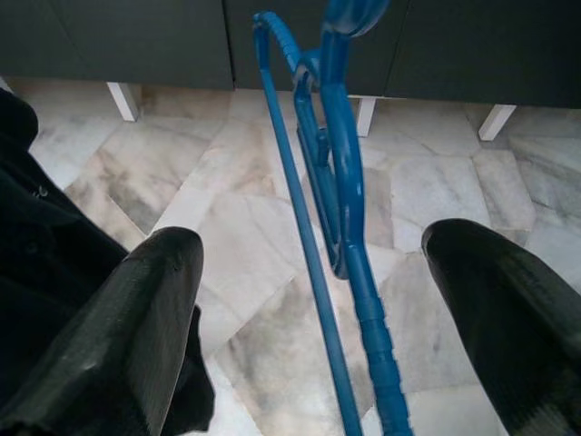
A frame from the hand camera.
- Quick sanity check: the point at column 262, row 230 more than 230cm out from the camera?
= no
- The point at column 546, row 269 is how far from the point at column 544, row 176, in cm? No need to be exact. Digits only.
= 121
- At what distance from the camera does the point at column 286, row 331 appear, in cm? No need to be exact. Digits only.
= 84
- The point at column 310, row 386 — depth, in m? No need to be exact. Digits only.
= 0.78
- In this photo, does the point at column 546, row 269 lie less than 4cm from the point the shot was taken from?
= no
